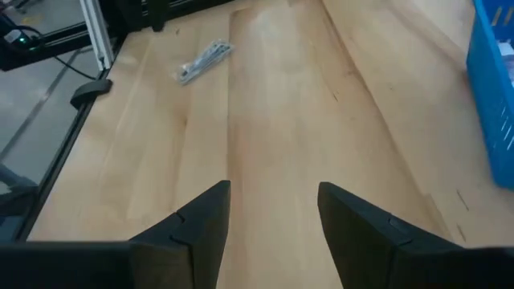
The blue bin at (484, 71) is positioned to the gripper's right.
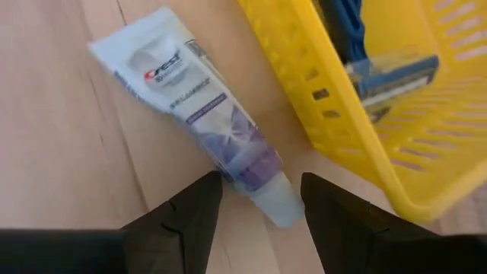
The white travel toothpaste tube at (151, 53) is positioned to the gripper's left.
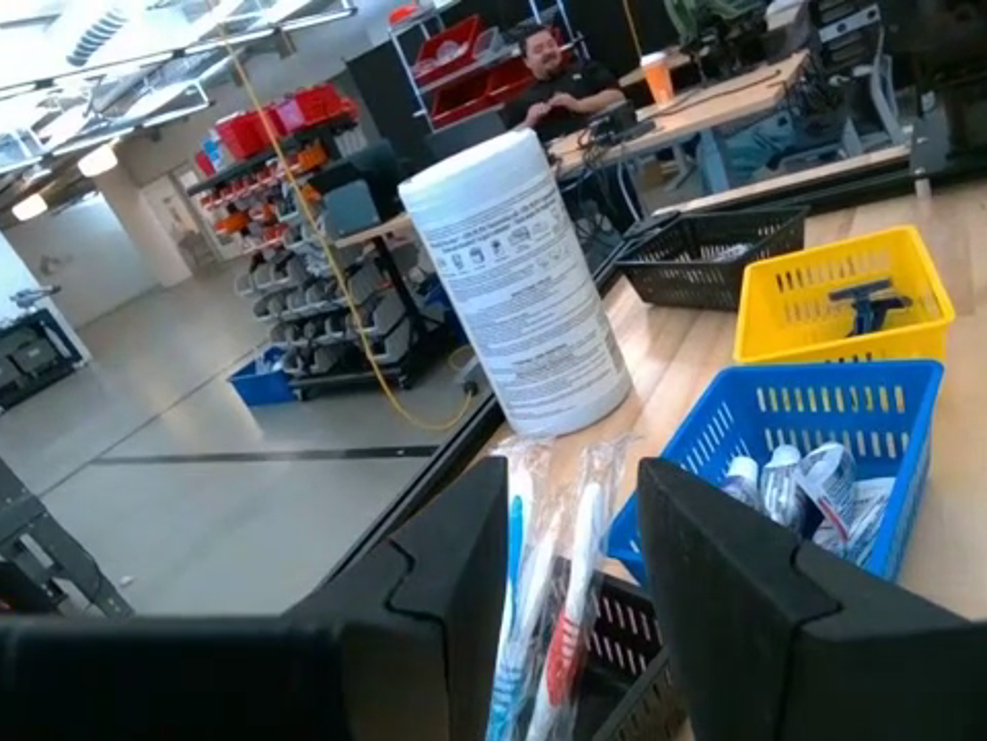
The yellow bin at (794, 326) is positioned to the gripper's right.
